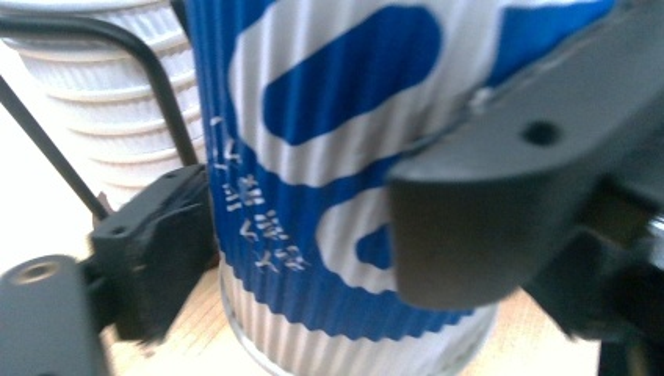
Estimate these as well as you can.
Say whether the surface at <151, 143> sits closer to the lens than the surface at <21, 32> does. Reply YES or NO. NO
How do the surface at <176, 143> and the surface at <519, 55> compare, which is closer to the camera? the surface at <519, 55>
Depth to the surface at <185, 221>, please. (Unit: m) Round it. 0.08m
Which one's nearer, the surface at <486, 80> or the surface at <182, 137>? the surface at <486, 80>
